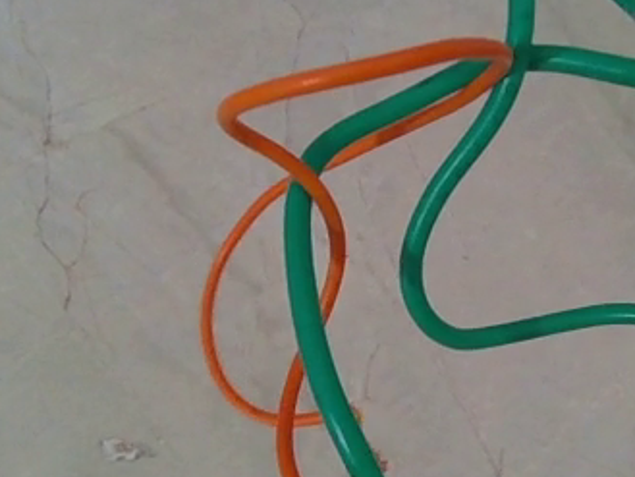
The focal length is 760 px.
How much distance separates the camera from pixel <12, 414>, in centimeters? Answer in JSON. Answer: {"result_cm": 16.8}
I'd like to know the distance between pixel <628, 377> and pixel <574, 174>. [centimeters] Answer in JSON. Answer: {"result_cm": 7.9}
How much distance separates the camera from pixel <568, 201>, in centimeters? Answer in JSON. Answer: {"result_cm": 25.5}
